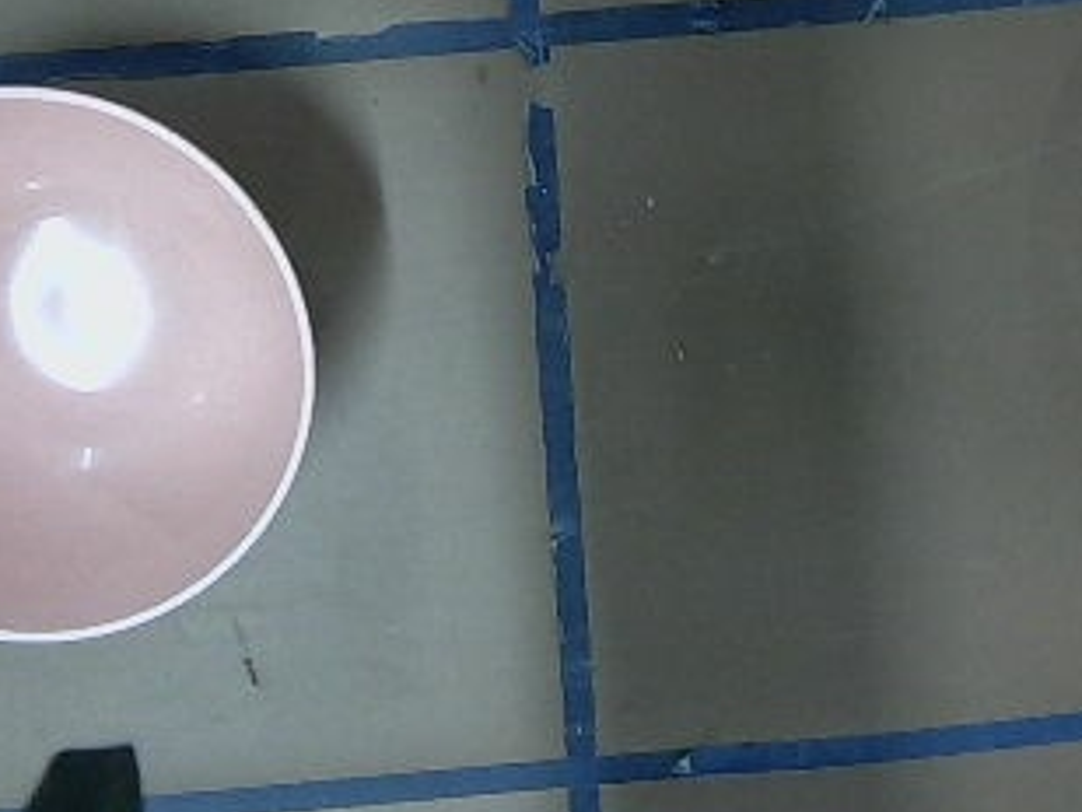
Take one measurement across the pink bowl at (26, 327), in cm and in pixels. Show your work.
Physical size ≈ 14.7 cm
Edge pixels: (24, 89), (24, 638)
Apparent size = 638 - 89 = 549 px
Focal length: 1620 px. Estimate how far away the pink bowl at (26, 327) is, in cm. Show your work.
Depth = focal length · physical size / apparent size = 1620 · 14.7 / 549 = 43.4 cm
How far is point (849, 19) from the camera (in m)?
0.48
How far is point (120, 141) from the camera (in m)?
0.44
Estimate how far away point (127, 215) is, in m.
0.47
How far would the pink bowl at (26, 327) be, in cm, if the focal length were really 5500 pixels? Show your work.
Depth = focal length · physical size / apparent size = 5500 · 14.7 / 549 = 147.3 cm
